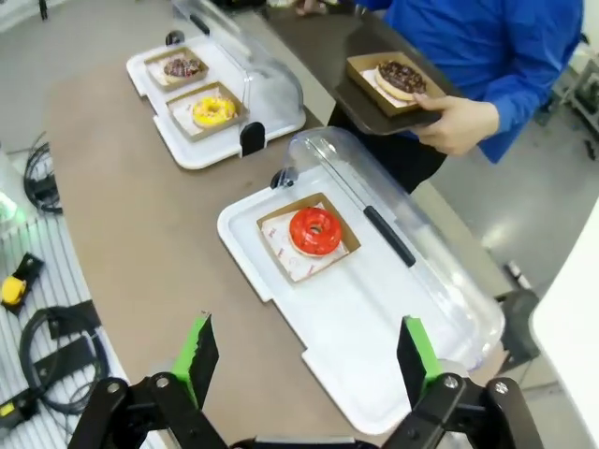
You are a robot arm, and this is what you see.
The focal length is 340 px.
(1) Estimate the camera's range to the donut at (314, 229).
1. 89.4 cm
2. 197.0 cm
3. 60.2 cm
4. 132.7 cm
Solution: 3.
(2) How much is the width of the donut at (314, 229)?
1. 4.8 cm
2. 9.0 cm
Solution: 2.
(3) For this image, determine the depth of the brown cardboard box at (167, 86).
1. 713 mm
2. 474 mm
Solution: 1.
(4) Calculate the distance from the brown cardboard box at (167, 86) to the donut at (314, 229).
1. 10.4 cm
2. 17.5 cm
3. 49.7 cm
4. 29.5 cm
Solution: 3.
